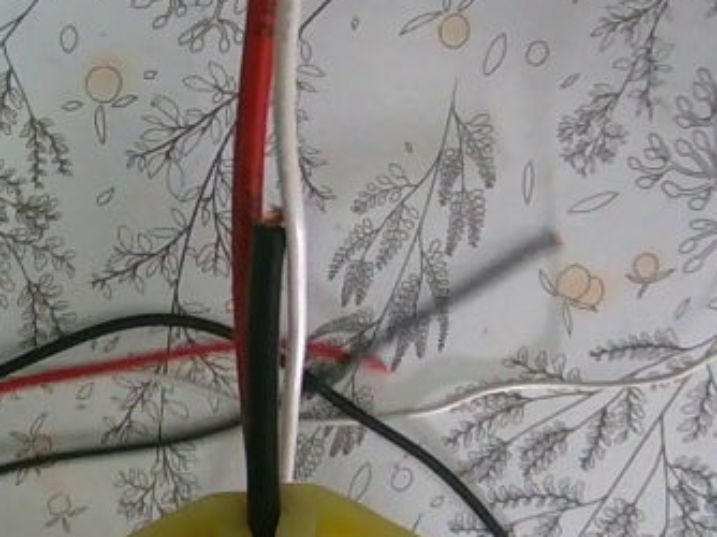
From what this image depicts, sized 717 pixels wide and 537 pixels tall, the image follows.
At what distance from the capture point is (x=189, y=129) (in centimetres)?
20.6

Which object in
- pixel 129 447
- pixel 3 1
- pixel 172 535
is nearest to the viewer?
pixel 172 535

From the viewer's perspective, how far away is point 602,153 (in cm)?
22.7

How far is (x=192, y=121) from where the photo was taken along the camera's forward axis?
0.674 ft

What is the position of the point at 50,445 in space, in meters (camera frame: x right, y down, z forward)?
(-0.079, 0.046, 0.209)

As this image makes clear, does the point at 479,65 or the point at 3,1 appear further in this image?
the point at 479,65

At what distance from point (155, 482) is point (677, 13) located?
18.3 cm

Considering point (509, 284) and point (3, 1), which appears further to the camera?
point (509, 284)

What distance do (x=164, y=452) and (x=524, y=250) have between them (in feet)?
0.354

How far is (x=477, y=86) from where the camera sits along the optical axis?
0.717 feet

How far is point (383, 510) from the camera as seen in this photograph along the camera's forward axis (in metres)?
0.229

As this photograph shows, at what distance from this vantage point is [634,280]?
23.4 centimetres

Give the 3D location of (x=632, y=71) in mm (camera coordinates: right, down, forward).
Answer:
(71, -52, 226)

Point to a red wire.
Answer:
[252,35]

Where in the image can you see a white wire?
[290, 18]

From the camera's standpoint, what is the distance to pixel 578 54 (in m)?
0.223

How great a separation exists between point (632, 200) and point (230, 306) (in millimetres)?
110

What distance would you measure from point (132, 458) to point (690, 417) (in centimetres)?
15.1

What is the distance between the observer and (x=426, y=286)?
223 millimetres
